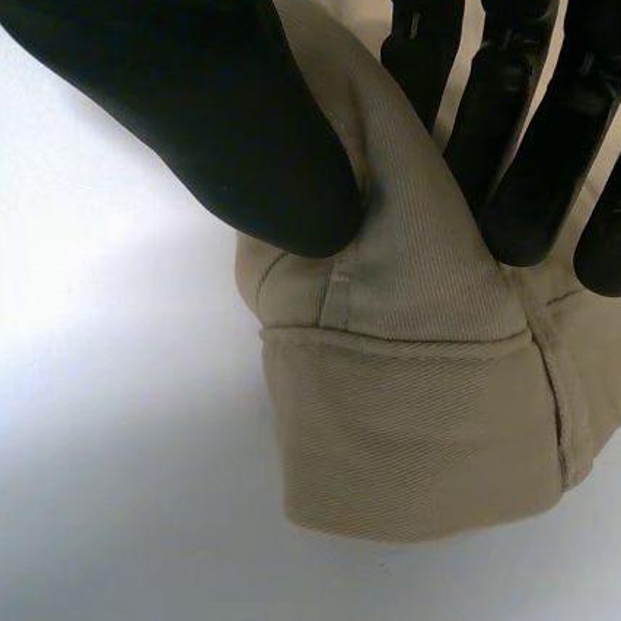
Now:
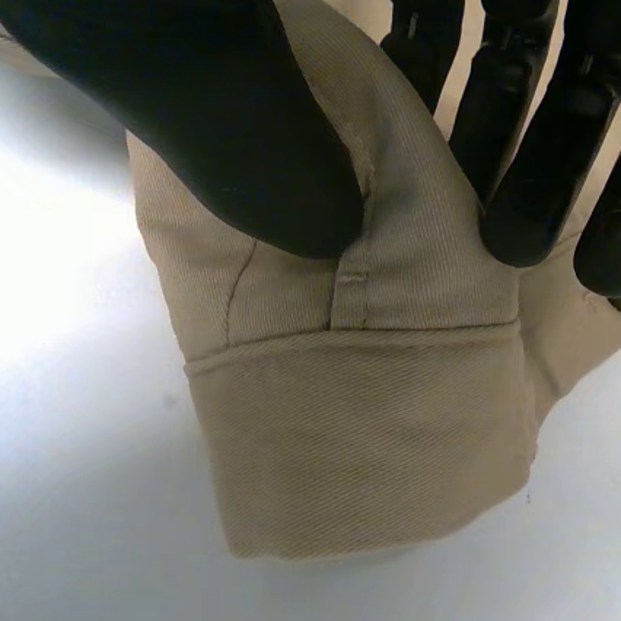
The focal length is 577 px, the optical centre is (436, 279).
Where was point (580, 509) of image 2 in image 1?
[619, 477]
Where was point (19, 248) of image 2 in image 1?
[117, 226]
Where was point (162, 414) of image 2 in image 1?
[243, 377]
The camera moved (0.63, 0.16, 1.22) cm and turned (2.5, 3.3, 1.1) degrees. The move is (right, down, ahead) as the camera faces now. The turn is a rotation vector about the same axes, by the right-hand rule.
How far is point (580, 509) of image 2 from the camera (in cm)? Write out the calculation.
Match in image 1: (619, 477)
Lens distortion: small
With the camera's turn undone = (619, 477) rotated by (-2.5, -3.3, -1.1) degrees = (590, 499)
Disparity in x = 590 - 580 = 10 px
Pixels from centre = 590 - 436 = 154 px
Depth = (focal length * move right - pixels from centre * move ahead) / disparity = (577 * 0.63 - 154 * 1.22) / 10 = (363.51 - 187.88) / 10 = 175.63 / 10 = 17.6 cm
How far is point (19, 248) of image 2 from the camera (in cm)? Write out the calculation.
Match in image 1: (117, 226)
Lens distortion: small
With the camera's turn undone = (117, 226) rotated by (-2.5, -3.3, -1.1) degrees = (72, 257)
Disparity in x = 72 - 19 = 53 px
Pixels from centre = 72 - 436 = -364 px
Depth = (focal length * move right - pixels from centre * move ahead) / disparity = (577 * 0.63 - (-364) * 1.22) / 53 = (363.51 - (-444.08)) / 53 = 807.59 / 53 = 15.2 cm
